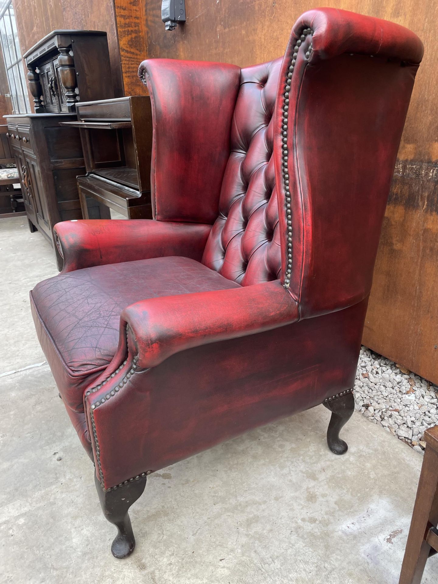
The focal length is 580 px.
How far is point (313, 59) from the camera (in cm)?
91.1
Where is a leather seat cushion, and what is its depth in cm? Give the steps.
Location: (99, 313)
Edge pixels: (44, 350), (193, 260)
Apparent size = sqrt((193 - 44)^2 + (350 - 260)^2) = 174 px
Physical size: about 37.5 cm
Distance from the camera = focal length * physical size / apparent size = 580 * 37.5 / 174 = 125.0 cm
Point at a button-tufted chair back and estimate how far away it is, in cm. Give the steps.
Location: (249, 186)
Edge pixels: (242, 284), (260, 65)
Apparent size = sqrt((260 - 242)^2 + (284 - 65)^2) = 220 px
Physical size: about 54.5 cm
Distance from the camera = focal length * physical size / apparent size = 580 * 54.5 / 220 = 143.7 cm
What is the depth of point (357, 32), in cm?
90.4
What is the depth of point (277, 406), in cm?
118.5
